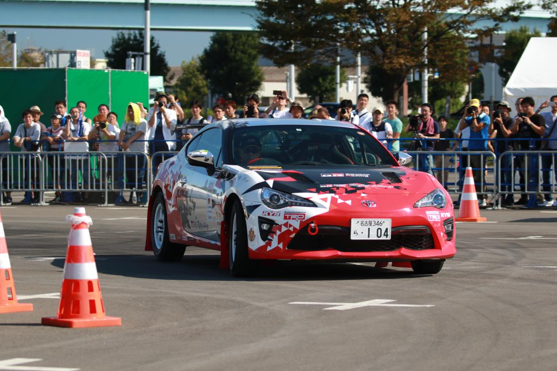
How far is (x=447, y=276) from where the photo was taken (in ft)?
31.9

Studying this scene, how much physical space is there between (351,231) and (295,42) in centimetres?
4067

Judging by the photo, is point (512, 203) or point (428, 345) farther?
point (512, 203)

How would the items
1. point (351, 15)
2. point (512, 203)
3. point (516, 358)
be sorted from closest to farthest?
point (516, 358) → point (512, 203) → point (351, 15)

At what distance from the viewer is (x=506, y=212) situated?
18624 mm

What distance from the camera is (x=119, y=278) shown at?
9.73 meters

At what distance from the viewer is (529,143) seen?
771 inches

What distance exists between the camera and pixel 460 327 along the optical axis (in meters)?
6.89

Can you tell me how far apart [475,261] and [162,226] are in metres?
3.39

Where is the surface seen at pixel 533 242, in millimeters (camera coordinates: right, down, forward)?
(3159, 705, 13101)

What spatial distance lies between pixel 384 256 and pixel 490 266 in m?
1.75

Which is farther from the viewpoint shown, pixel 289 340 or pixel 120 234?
pixel 120 234

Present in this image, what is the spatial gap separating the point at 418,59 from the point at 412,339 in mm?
39760

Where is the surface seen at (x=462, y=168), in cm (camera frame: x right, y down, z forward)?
(347, -32, 1994)

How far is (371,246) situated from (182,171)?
106 inches

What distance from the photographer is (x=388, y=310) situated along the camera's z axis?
763cm

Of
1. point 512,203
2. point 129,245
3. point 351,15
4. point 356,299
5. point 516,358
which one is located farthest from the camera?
point 351,15

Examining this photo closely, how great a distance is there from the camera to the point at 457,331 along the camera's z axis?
22.1 ft

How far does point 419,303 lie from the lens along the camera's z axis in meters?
8.00

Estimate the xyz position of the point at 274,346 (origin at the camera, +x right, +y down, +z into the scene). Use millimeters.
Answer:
(-22, 950, 6227)

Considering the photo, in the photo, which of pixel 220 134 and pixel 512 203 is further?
pixel 512 203

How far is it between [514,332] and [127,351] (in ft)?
7.99

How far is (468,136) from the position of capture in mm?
20718
